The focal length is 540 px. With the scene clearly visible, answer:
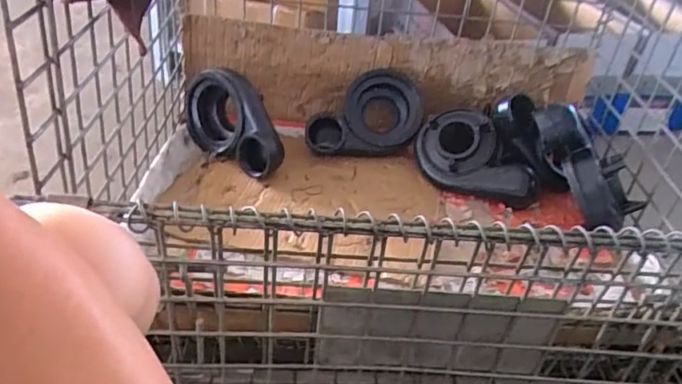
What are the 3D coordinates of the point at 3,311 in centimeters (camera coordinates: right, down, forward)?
(-14.8, 5.3, 23.8)

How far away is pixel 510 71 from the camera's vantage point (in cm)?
99.2

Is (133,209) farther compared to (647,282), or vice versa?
(647,282)

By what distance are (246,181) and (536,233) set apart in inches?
20.12

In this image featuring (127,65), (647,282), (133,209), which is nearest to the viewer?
(133,209)

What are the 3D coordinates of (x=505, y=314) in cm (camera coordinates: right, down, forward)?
(16.6, 12.3, 54.7)

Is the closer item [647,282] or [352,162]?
[647,282]

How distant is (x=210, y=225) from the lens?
0.472 metres

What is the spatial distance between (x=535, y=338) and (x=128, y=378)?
436mm

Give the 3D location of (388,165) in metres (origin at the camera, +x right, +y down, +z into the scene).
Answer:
(0.085, -0.048, 0.972)

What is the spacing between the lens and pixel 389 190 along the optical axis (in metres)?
0.932

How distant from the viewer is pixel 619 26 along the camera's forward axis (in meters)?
0.942

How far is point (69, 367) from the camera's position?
0.246 meters

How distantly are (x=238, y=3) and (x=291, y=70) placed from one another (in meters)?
0.446

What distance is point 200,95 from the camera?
36.92 inches

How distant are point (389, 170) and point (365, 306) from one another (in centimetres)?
45.4

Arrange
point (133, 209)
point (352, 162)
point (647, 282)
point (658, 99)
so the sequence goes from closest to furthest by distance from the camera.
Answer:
1. point (133, 209)
2. point (647, 282)
3. point (658, 99)
4. point (352, 162)

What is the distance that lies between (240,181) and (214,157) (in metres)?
0.087

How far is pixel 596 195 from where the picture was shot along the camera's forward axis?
825 mm

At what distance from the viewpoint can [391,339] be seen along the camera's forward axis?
56.8 centimetres

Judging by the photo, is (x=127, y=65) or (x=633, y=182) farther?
(x=633, y=182)

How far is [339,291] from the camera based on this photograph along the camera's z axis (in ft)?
1.756

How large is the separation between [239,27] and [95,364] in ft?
2.461
